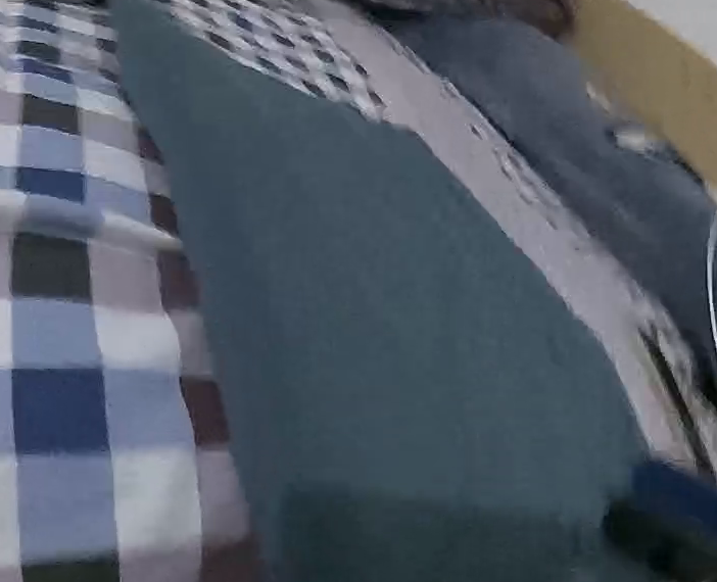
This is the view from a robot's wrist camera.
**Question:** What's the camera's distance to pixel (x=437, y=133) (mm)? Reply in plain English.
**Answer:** The camera sees pixel (x=437, y=133) at a depth of 706 mm.

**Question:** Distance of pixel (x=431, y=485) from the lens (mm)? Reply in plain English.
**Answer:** The range from the camera to pixel (x=431, y=485) is 194 mm.

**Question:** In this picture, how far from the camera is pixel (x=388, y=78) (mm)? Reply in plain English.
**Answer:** In camera coordinates, pixel (x=388, y=78) has a depth of 718 mm.

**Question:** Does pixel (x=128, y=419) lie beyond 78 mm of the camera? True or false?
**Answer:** true

